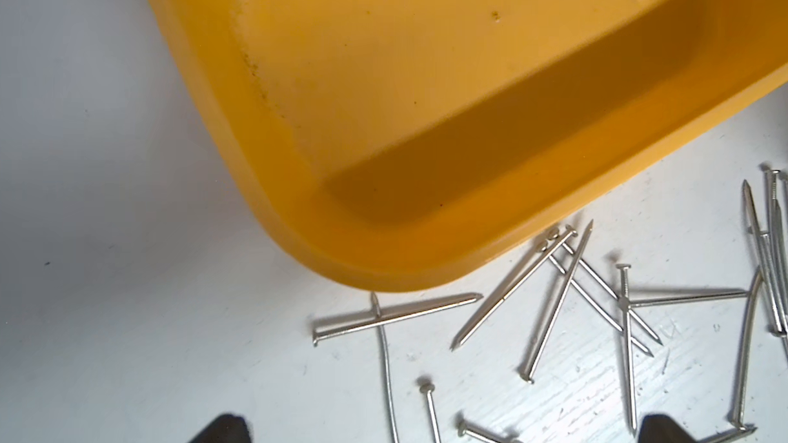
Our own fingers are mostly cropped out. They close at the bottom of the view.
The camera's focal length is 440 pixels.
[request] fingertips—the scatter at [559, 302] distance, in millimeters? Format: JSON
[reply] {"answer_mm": 114}
